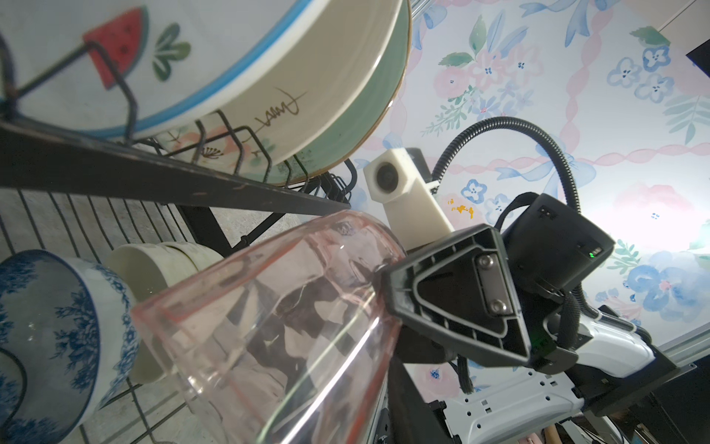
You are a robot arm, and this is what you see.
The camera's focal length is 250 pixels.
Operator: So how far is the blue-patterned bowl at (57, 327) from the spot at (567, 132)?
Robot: 92.1 cm
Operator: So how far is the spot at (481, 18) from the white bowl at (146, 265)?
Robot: 89.3 cm
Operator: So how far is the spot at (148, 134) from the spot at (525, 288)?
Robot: 24.7 cm
